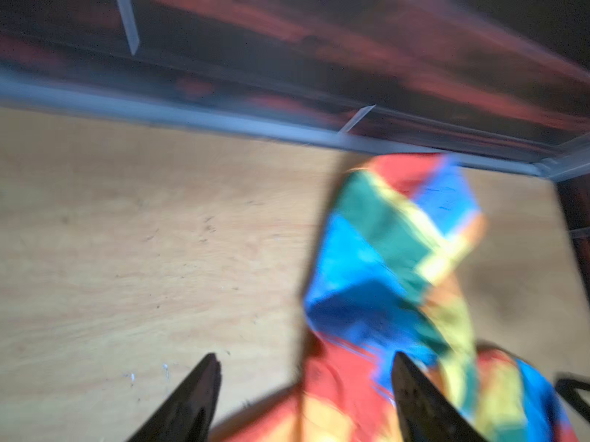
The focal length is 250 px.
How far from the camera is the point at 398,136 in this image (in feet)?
1.084

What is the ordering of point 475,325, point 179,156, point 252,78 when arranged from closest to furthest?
point 252,78
point 179,156
point 475,325

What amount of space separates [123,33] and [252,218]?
0.157m

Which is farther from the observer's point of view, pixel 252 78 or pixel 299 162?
pixel 299 162

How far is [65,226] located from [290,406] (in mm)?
230

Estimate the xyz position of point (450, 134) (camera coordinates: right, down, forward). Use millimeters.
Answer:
(216, -113, 342)

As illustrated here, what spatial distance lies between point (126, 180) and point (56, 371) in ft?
0.451

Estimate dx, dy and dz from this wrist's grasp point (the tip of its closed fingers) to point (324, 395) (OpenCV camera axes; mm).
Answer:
(24, 90, 117)

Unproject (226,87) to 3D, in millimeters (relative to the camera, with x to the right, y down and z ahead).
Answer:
(-58, -107, 212)

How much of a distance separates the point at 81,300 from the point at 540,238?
0.676 m

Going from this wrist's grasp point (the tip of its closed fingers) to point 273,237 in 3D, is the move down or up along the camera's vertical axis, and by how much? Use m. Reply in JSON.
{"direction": "up", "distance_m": 0.035}

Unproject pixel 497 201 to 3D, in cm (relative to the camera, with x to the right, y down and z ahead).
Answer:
(35.3, -3.2, 42.6)

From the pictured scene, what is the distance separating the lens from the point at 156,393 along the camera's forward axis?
0.188 metres

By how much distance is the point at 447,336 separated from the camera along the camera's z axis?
274 millimetres

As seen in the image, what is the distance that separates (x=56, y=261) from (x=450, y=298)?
38.5cm

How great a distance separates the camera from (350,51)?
18.7cm

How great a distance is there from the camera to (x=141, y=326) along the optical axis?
0.636ft

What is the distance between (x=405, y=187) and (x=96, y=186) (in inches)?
11.94

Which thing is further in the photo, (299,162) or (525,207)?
(525,207)

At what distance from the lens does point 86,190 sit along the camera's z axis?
0.660ft

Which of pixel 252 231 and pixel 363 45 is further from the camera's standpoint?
pixel 252 231

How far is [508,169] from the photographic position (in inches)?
18.55

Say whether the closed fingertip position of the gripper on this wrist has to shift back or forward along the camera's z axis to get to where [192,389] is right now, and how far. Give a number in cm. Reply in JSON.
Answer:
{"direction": "back", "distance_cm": 2.2}

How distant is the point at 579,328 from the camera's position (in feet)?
1.436

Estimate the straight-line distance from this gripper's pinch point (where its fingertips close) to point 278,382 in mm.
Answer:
154

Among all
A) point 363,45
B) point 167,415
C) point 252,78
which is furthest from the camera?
point 252,78

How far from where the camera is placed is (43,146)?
0.198 metres
